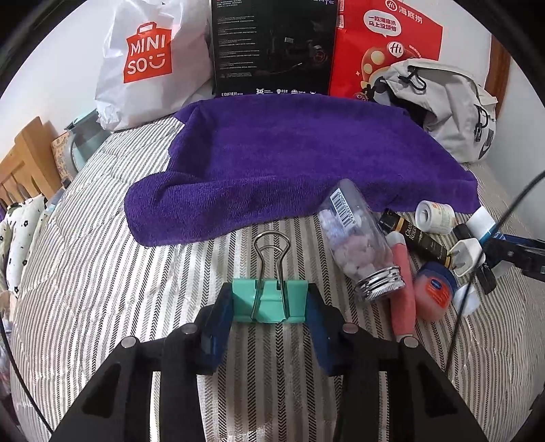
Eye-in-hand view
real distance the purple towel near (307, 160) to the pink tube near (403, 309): 163mm
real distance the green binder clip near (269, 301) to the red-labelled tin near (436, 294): 110mm
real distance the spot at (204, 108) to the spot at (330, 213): 224mm
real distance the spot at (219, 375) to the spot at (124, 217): 163mm
